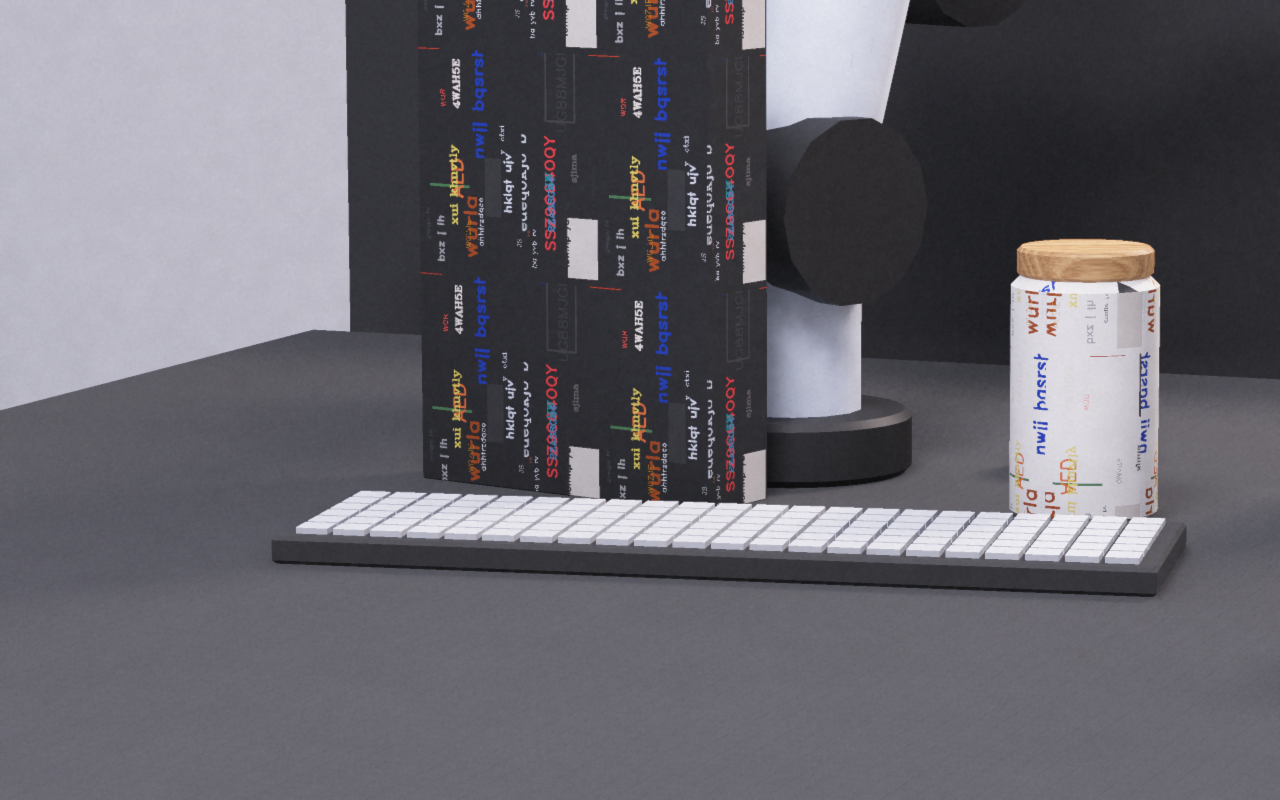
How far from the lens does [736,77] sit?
7.330ft

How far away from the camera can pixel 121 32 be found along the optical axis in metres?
5.989

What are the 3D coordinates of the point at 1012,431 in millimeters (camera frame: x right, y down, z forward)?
(191, 16, 2208)

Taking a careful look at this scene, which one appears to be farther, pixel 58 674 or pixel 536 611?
pixel 536 611

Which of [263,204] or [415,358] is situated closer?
[415,358]

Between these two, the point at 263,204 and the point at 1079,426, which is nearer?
the point at 1079,426

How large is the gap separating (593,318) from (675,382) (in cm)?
6.2

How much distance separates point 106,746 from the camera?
67.49 inches

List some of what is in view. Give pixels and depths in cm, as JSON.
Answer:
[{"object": "jar", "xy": [1084, 379], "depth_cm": 217.2}]

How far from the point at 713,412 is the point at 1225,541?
277mm

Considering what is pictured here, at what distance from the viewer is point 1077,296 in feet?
7.109

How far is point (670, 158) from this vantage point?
2.234 m

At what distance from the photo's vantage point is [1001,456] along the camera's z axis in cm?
242.8

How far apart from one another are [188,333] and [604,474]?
3800 millimetres

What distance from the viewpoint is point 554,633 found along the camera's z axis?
6.348ft

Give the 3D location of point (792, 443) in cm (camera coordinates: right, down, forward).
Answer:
(8.2, 2.3, 231.6)

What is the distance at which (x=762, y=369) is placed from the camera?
7.463 ft

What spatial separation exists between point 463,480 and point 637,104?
243 mm
